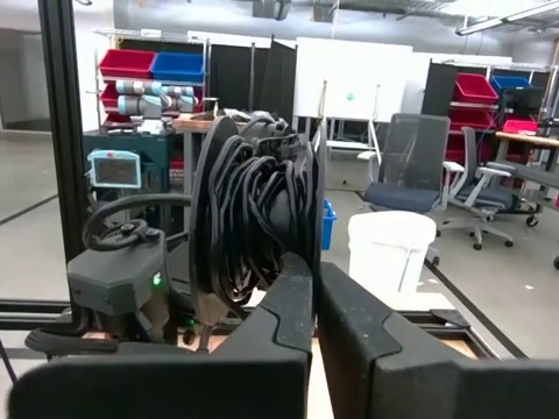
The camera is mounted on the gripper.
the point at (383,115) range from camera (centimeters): 489
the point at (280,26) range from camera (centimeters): 517
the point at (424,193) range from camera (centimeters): 282
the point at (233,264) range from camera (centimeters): 12
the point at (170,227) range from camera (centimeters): 270
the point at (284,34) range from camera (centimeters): 520
